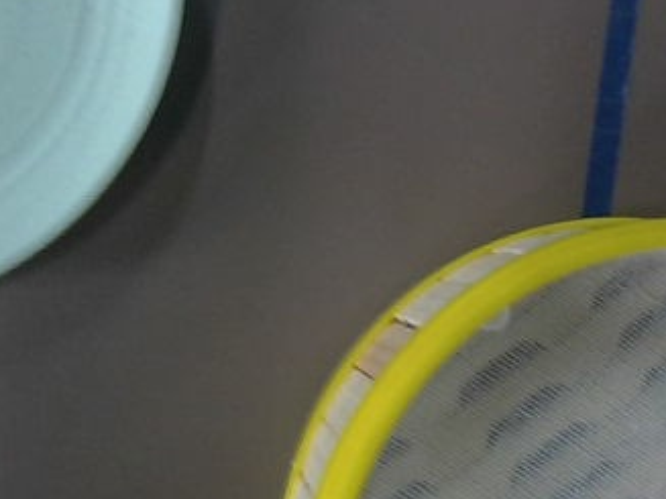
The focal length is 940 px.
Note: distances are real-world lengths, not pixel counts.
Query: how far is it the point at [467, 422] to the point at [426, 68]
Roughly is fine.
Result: 11cm
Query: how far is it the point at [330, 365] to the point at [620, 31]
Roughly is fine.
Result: 14cm
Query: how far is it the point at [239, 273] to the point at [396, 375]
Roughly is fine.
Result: 8cm
